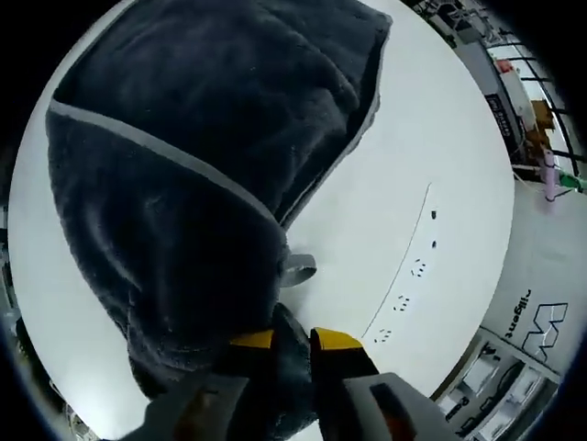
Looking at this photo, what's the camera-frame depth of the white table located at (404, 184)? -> 15.5 cm.
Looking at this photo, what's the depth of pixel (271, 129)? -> 8.5 cm.
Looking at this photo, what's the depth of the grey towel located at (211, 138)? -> 8.2 cm.
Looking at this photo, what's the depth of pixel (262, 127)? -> 8.5 cm.
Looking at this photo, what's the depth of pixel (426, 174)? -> 16.3 cm.
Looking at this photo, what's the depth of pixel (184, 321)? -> 7.8 cm.
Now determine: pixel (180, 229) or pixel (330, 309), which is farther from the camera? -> Pixel (330, 309).
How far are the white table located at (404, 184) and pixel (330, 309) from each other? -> 13.2 cm.
